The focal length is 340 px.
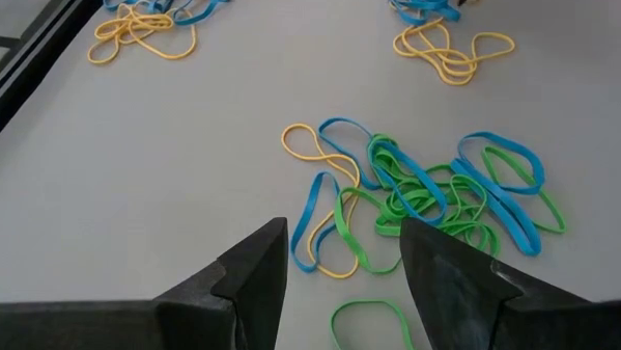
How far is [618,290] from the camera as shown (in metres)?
0.21

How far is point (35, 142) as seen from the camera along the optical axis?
29.0 cm

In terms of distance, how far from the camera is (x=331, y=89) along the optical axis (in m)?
0.31

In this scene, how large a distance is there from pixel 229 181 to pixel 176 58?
15.8 centimetres

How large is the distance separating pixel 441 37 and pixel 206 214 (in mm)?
281

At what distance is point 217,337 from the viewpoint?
0.05m

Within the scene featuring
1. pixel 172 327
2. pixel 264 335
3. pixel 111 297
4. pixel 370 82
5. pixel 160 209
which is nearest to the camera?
pixel 172 327

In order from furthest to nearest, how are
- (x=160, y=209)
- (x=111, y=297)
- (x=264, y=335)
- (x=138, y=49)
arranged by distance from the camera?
(x=138, y=49)
(x=160, y=209)
(x=111, y=297)
(x=264, y=335)

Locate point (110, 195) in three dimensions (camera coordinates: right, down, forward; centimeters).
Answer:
(-15.6, 1.6, 26.2)

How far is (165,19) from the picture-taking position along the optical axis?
14.11 inches

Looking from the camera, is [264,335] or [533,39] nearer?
[264,335]

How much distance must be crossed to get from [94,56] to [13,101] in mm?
82

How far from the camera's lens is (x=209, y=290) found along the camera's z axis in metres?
0.06

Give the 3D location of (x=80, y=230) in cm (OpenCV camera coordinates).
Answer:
(-17.1, 4.1, 24.8)

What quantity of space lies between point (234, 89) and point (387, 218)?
182 mm

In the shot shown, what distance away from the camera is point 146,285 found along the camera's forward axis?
22.7cm

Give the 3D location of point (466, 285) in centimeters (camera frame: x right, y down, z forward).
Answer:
(3.2, 2.2, 6.8)

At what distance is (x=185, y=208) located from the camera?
254 mm

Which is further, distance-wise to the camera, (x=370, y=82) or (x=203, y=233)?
(x=370, y=82)

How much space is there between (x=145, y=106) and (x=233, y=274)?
0.939ft

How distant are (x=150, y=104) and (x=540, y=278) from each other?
13.31 inches

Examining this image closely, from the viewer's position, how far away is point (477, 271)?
2.68 inches

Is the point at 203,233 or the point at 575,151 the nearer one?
the point at 203,233
